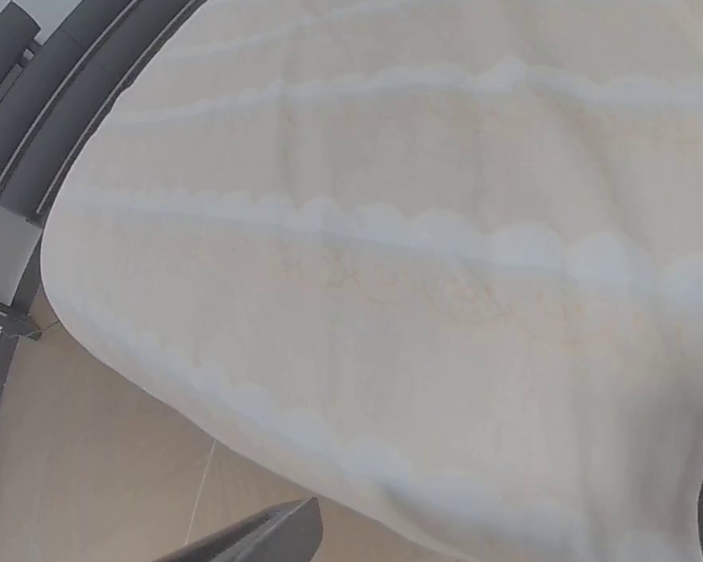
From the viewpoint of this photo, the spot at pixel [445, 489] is 10.5 centimetres away.
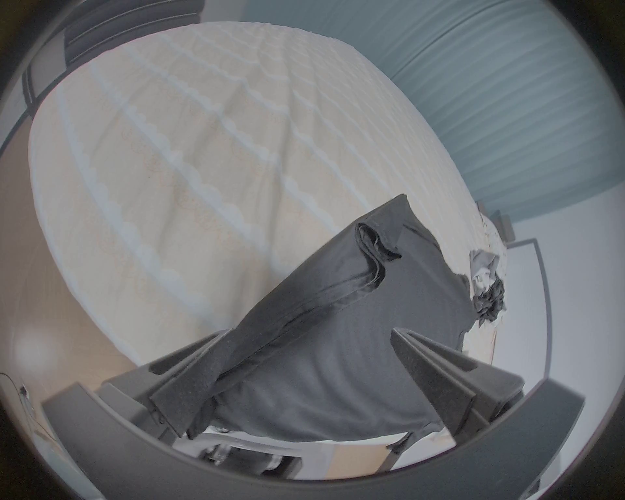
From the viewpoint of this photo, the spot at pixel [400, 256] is 22.1 centimetres away.
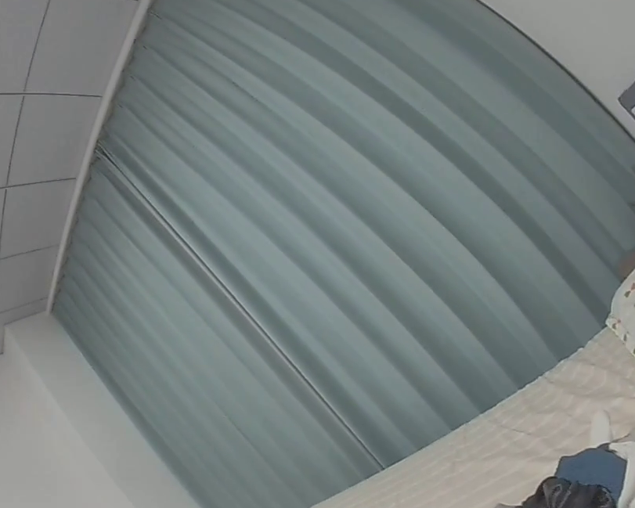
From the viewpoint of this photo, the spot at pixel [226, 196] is 207.9 centimetres away.
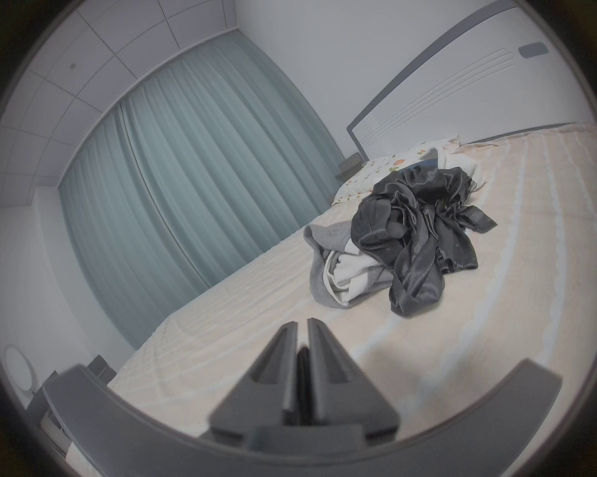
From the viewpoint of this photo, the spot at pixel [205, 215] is 126.7 centimetres away.
